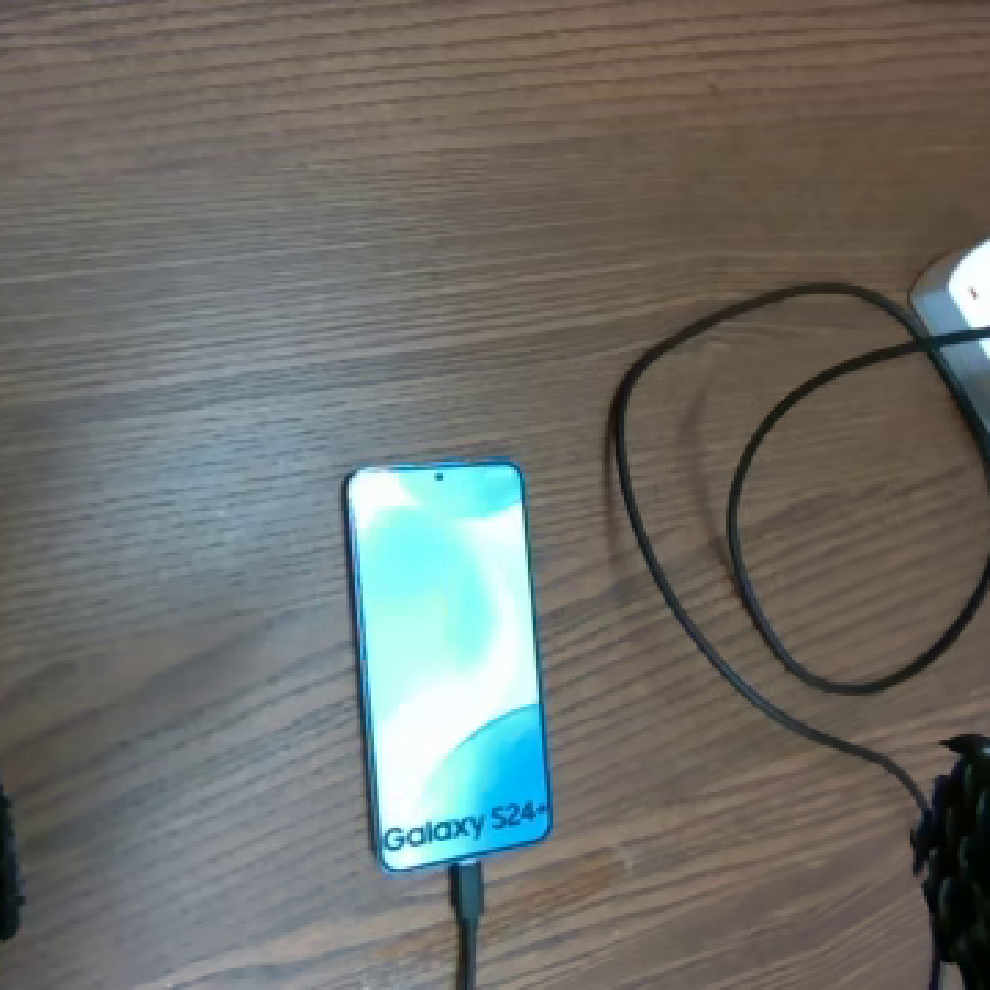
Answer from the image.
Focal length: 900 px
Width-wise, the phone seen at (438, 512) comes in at 7 cm.
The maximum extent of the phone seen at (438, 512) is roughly 16 cm.
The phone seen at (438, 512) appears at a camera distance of 36 cm.
